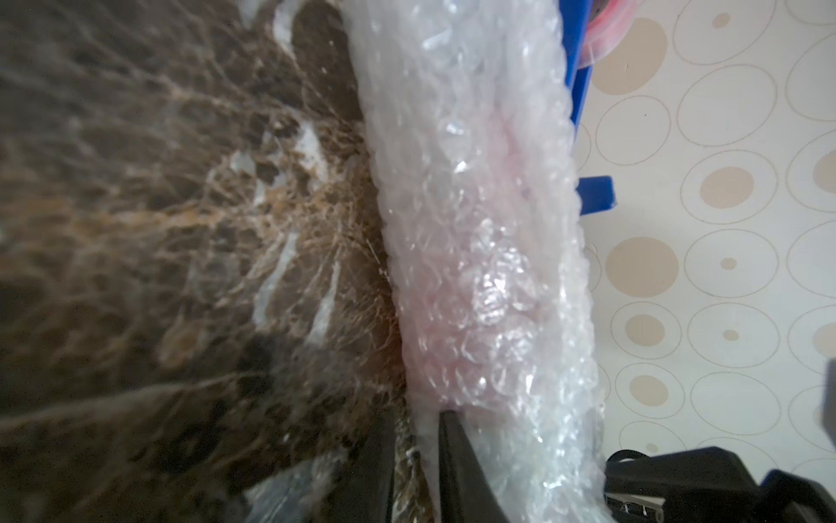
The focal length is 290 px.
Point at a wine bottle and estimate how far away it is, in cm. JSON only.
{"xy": [452, 326], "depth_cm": 8.8}
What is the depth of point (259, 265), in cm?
6.9
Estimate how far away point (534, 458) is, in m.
0.090
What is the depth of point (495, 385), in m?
0.088
